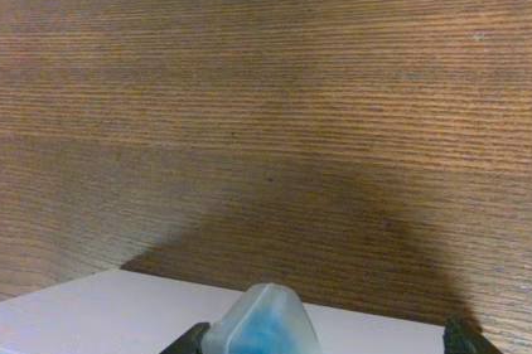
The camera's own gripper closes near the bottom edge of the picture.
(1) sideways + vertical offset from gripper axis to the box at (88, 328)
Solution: You'd move 3.3in to the left and 1.4in down.
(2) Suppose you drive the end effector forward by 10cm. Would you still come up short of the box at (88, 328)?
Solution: No
